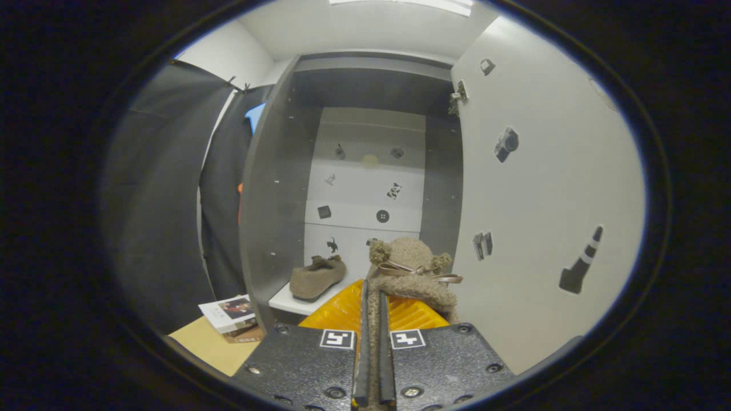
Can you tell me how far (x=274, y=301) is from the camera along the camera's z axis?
0.283m

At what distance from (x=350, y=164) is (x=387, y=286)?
0.439 m

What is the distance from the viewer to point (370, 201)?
1.654 ft

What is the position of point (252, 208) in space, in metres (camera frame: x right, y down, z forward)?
(-0.199, 0.001, 0.264)

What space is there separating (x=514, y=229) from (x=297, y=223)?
45.5 centimetres

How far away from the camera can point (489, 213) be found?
19.8 centimetres

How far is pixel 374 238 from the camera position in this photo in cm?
50.4

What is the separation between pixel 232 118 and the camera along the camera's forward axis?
2.247ft

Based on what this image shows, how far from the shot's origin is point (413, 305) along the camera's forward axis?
0.342ft

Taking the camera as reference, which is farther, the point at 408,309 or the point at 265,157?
the point at 265,157

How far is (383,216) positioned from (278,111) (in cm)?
39.7

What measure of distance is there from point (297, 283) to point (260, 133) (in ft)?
1.047

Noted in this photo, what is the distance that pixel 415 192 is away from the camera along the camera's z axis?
0.511 meters

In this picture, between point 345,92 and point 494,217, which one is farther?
point 345,92

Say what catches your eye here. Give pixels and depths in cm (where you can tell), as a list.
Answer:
- white bottom shelf (282, 301): 28.8 cm
- open shoe cabinet (274, 188): 32.8 cm
- fluffy shoe (412, 273)

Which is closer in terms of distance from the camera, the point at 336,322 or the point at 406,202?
the point at 336,322

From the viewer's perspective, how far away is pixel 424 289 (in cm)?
11.3

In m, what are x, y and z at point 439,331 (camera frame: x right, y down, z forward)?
(0.034, 0.071, 0.066)
